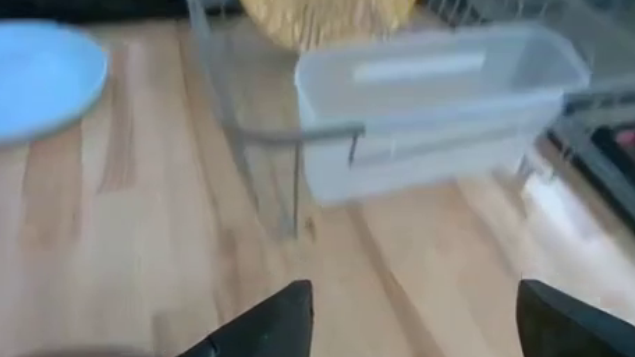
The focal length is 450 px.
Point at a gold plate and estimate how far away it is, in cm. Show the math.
Pixel: (312, 10)
Edge pixels: (247, 11), (410, 11)
Size in pixels = 410 - 247 = 163 px
Real size ≈ 18.6 cm
Depth = focal length × real size / size in pixels = 450 × 18.6 / 163 = 51.3 cm
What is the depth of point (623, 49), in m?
0.373
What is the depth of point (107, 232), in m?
0.349
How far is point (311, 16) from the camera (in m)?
0.498
